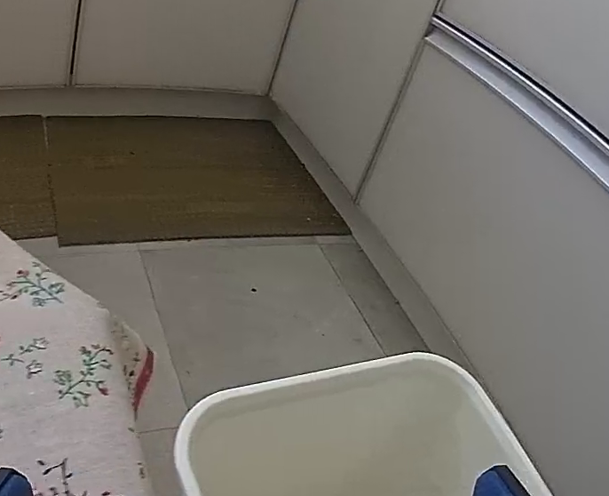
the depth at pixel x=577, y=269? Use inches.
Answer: about 20.4 in
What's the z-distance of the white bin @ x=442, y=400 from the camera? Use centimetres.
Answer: about 38.0 cm
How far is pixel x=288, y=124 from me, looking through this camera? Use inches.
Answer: about 44.7 in
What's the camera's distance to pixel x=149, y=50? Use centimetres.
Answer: about 94.7 cm
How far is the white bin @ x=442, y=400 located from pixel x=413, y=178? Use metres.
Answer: about 0.424 m
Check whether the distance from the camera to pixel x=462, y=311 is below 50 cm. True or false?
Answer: false
